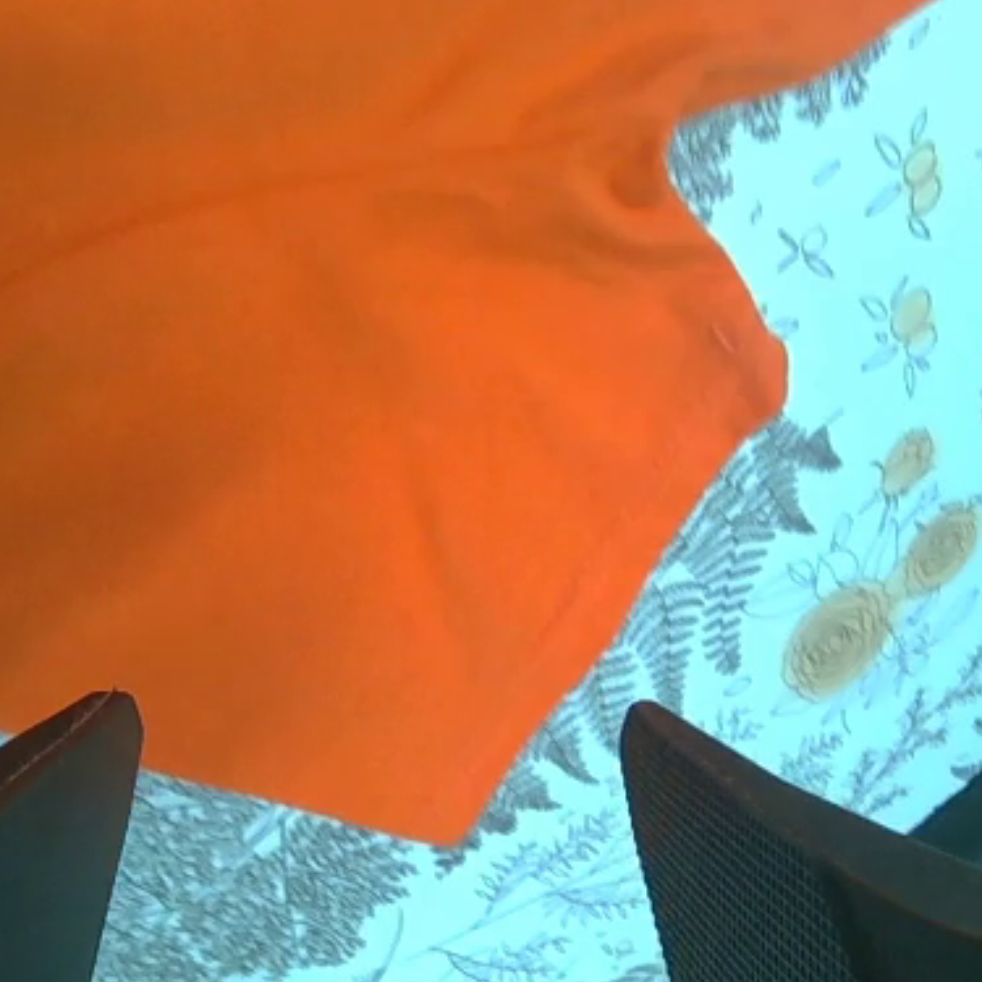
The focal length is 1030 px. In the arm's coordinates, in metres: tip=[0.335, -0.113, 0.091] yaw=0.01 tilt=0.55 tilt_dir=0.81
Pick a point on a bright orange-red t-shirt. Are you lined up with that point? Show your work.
Bright orange-red t-shirt: at (247, 341)
Going straight down, the gripper lands at: (233, 522)
Error right in the image: about 0.005 m
Error up in the image: about 0.036 m
Image right, in the arm's axes = (cos(yaw), sin(yaw)) = (cos(0.01), sin(0.01)) = (1.000, 0.010)
Image up, in the arm's axes = (-sin(yaw), cos(yaw)) = (-0.010, 1.000)
Move = error right * image right + error up * image up = 0.005 * (1.000, 0.010) + 0.036 * (-0.010, 1.000) = (0.005, 0.036) m
Goal = tip + move = (0.335, -0.113) + (0.005, 0.036) = (0.340, -0.077) m
Length of the move = sqrt(0.005^2 + 0.036^2) = 0.036 m
Lined up (within 0.02 m)? 0.036 >= 0.02, so no
